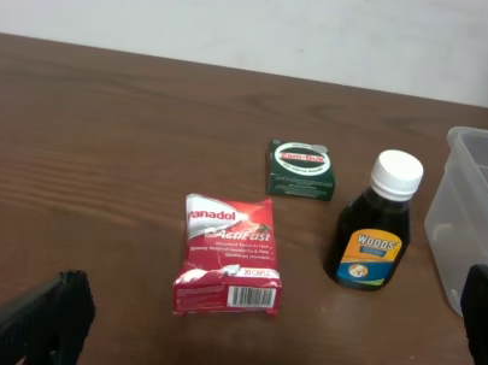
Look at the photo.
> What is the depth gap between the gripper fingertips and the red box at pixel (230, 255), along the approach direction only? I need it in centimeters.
13.1 cm
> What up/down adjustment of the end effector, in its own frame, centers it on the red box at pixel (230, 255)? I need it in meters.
down by 0.106 m
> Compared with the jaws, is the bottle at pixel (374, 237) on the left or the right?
right
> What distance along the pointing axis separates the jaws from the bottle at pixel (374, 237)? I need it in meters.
0.140 m
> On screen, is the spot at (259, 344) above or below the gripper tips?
below
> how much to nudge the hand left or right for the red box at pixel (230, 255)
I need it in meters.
left by 0.025 m
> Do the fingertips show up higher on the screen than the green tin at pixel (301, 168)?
no
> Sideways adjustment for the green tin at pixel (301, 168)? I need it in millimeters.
right by 32 mm
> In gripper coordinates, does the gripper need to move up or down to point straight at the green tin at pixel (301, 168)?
down
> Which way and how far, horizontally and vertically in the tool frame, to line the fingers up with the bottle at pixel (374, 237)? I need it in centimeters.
right by 7.2 cm, down by 9.8 cm
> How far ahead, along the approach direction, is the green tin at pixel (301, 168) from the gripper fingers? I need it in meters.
0.256 m
